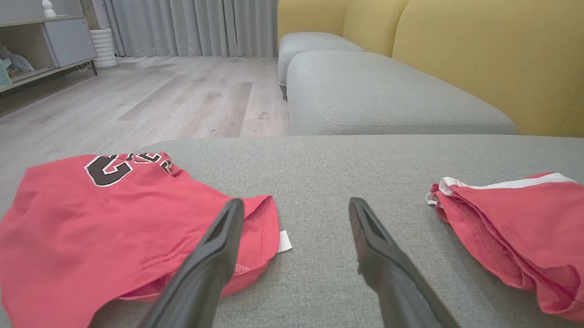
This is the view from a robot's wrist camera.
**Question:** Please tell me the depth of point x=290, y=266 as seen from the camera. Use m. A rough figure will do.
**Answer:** That's 0.23 metres.

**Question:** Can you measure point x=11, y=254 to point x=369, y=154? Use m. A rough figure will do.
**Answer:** Around 0.42 metres, point to point.

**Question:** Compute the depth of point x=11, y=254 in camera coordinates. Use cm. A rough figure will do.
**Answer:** It's roughly 21 centimetres from the lens.

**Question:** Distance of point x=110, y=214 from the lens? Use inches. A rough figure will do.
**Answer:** I'd say 10 inches.

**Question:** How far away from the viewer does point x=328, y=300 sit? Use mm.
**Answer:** That's 201 millimetres.

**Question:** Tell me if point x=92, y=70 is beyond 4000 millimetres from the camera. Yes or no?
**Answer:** no

